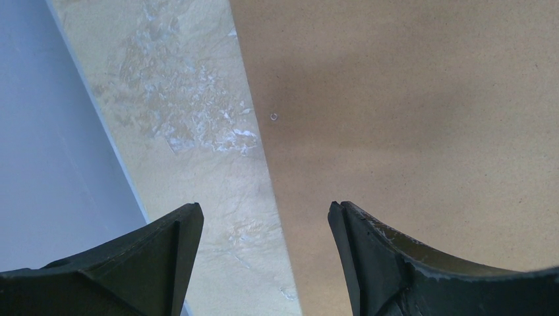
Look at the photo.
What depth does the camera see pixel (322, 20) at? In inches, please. Around 7 in
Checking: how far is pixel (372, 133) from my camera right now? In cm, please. Around 18 cm
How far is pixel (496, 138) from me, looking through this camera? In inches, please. Around 7 in
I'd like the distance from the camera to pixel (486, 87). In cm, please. Around 16 cm
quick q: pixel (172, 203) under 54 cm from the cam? Yes
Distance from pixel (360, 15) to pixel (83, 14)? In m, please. Around 0.19 m
